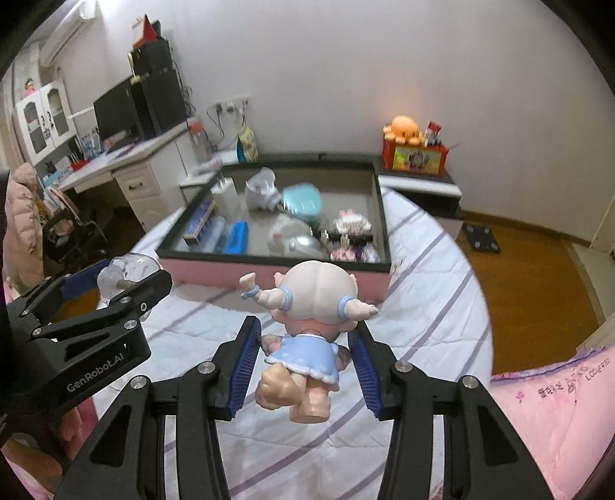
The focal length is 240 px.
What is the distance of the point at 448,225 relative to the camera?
1.067 metres

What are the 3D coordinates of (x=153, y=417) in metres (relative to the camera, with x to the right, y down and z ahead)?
(-0.051, 0.053, 0.056)

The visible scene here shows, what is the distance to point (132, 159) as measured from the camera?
84.7 centimetres

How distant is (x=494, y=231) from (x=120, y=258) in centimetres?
194.2

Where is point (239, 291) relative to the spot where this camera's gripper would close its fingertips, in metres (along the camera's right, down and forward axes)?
(-0.077, -0.003, 0.148)

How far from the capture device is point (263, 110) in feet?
3.713

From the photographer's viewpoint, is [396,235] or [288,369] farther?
[396,235]

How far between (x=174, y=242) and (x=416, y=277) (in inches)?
12.68

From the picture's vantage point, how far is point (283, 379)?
0.266 ft

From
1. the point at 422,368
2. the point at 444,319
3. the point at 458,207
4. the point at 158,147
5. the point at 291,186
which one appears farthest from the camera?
the point at 458,207

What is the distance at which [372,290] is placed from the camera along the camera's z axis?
9.51 inches

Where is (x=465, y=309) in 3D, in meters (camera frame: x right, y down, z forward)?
(0.191, 0.054, 0.227)

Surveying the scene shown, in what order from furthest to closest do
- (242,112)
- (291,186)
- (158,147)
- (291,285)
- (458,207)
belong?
(242,112) → (458,207) → (158,147) → (291,186) → (291,285)

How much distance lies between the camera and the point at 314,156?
1.236 metres

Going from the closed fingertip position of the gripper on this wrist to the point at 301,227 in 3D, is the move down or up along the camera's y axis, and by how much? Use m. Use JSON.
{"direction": "up", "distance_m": 0.079}

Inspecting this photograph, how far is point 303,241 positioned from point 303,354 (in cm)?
17.8

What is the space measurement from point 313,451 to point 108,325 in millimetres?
180

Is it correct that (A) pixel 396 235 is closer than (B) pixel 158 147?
Yes

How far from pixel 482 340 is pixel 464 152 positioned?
1.403 metres

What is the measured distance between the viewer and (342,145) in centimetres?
123.6

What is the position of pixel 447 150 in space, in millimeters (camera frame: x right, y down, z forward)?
(730, -571, 929)

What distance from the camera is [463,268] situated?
0.268 m

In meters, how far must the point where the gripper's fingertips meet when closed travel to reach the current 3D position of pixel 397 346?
0.134

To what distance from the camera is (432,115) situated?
97.7 cm

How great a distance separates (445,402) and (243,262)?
0.721 feet

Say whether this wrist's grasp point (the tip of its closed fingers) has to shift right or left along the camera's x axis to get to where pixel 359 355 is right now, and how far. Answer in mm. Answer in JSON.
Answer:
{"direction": "right", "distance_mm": 24}

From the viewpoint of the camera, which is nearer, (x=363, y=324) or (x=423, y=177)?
(x=363, y=324)
